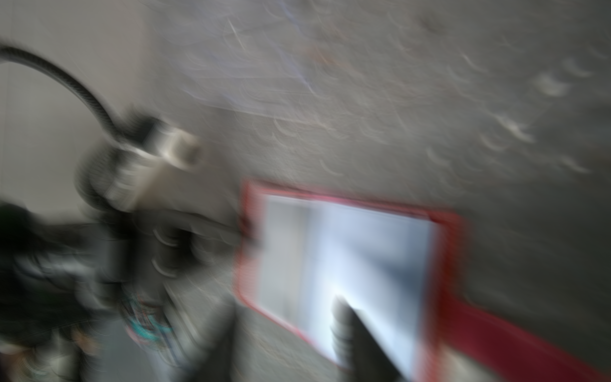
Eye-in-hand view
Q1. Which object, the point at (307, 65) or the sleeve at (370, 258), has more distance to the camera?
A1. The point at (307, 65).

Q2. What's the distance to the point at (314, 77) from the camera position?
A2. 17.2 centimeters.

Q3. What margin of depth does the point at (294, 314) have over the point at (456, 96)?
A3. 4.9 centimeters.

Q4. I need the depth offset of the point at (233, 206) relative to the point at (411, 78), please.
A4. 10.6 centimeters.

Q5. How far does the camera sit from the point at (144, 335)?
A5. 31.9 centimeters.

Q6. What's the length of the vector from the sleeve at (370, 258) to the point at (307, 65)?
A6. 14.8 centimeters.

